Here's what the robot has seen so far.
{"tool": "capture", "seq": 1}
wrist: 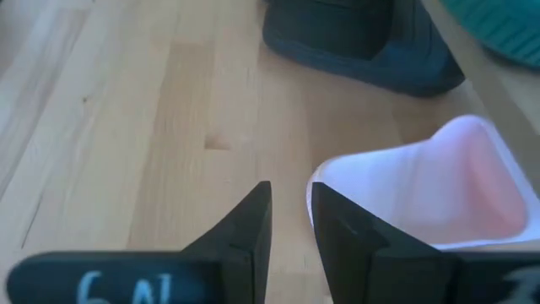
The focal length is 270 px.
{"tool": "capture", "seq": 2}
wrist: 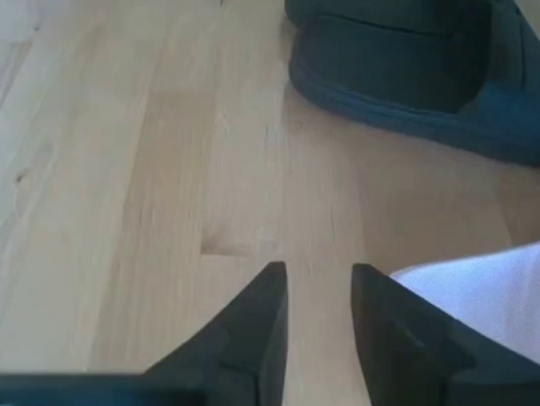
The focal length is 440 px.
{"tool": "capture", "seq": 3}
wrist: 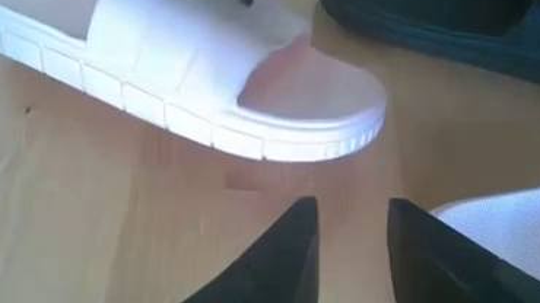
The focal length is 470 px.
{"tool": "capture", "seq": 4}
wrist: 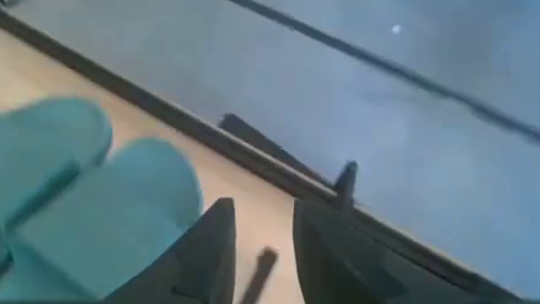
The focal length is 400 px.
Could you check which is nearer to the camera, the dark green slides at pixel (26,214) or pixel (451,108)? The dark green slides at pixel (26,214)
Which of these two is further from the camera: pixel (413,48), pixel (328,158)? Pixel (413,48)
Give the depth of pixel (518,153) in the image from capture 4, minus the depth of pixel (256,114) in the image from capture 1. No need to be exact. 137 centimetres
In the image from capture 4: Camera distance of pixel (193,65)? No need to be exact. Approximately 165 centimetres
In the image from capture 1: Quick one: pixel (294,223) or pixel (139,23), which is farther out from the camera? Pixel (139,23)
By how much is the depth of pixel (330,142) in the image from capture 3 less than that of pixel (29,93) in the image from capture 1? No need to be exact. 4 centimetres
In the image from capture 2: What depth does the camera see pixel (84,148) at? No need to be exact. Approximately 28 centimetres
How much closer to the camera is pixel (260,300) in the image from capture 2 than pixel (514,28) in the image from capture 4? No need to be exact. 196 centimetres
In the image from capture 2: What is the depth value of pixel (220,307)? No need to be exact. Approximately 23 centimetres
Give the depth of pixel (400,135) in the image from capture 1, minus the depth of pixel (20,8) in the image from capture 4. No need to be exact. -141 centimetres
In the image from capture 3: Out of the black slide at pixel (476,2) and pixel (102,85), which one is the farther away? The black slide at pixel (476,2)
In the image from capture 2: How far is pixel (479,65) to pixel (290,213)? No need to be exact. Approximately 16 centimetres
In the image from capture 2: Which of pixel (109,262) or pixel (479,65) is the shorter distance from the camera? Pixel (109,262)
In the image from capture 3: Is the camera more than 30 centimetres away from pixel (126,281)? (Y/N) N
